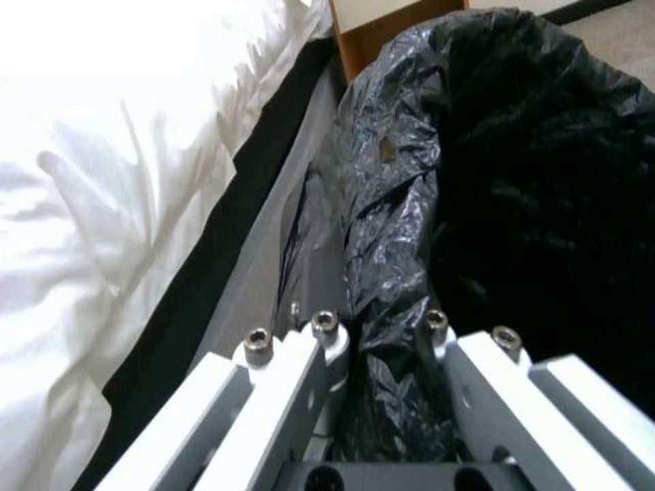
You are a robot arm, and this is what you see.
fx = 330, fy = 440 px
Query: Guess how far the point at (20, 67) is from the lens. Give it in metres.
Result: 0.291 m
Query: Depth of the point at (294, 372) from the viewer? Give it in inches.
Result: 3.1 in
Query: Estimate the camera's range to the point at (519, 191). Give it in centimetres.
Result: 18.9 cm
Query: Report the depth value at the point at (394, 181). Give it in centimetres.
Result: 11.7 cm
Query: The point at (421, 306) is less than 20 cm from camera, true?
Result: yes
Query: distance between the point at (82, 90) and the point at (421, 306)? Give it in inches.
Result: 14.9 in
